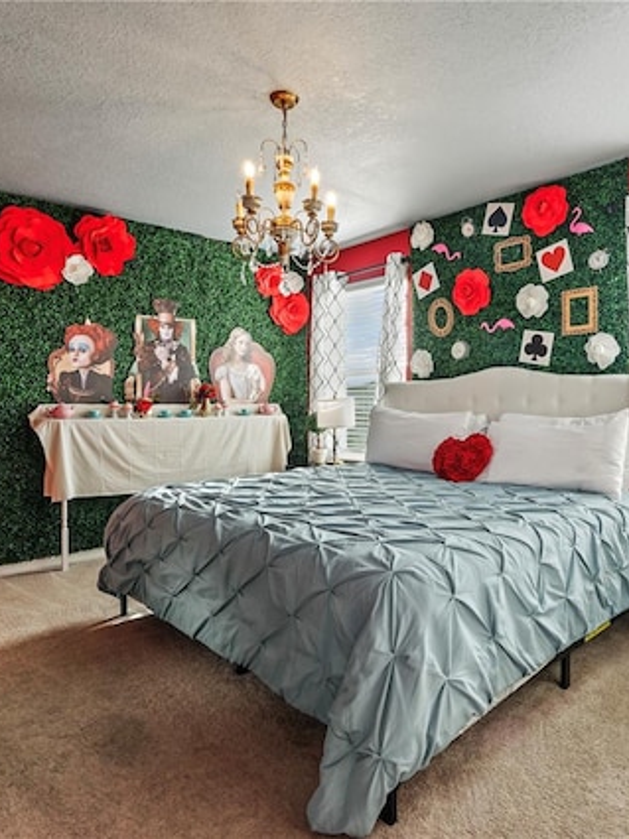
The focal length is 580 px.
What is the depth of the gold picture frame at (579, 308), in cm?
355.1
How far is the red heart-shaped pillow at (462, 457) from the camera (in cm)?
327.3
